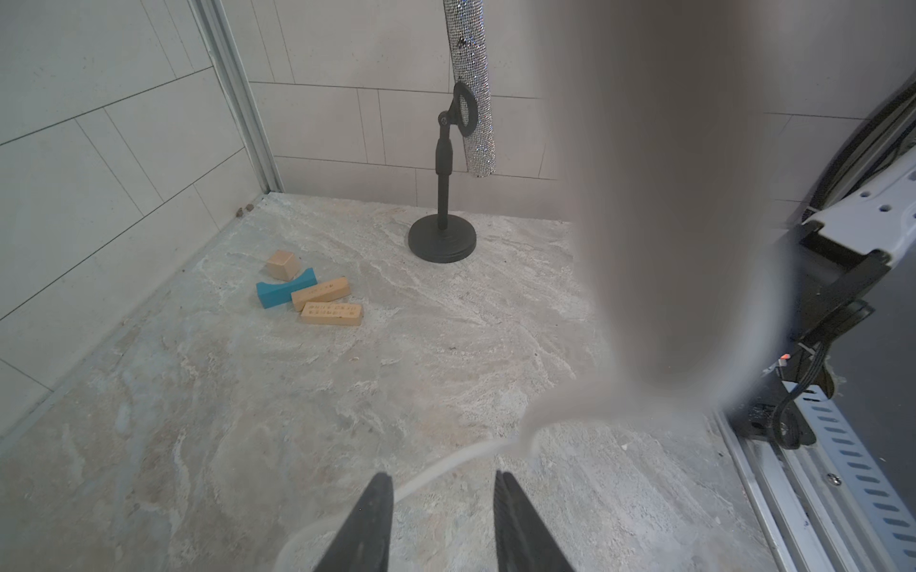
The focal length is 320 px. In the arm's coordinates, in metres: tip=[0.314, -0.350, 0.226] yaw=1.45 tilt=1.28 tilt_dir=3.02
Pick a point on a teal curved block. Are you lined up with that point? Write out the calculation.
Teal curved block: pixel (275, 294)
Spot straight below the gripper: below the image
Offset right in the image: about -0.228 m
Offset up in the image: about 0.280 m
Image right, in the arm's axes = (cos(yaw), sin(yaw)) = (cos(1.45), sin(1.45)) = (0.121, 0.993)
Image up, in the arm's axes = (-sin(yaw), cos(yaw)) = (-0.993, 0.121)
Move = offset right * image right + offset up * image up = -0.228 * (0.121, 0.993) + 0.280 * (-0.993, 0.121) = (-0.306, -0.193) m
Goal = tip + move = (0.314, -0.350) + (-0.306, -0.193) = (0.008, -0.543) m
Length of the move = sqrt((-0.306)^2 + (-0.193)^2) = 0.362 m
Lined up (within 0.02 m)? 0.362 >= 0.02, so no
